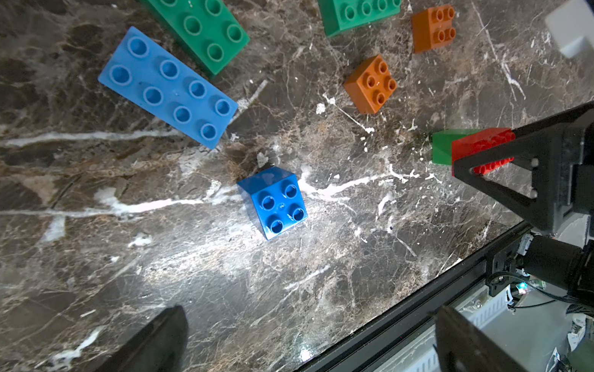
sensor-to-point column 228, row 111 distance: 6.1 inches.
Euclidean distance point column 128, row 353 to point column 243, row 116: 5.5 inches.
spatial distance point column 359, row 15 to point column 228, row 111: 4.8 inches.
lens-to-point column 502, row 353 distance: 2.7 inches.
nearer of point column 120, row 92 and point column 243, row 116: Point column 120, row 92.
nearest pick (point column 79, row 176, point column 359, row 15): Point column 79, row 176.
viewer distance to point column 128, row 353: 3.0 inches.
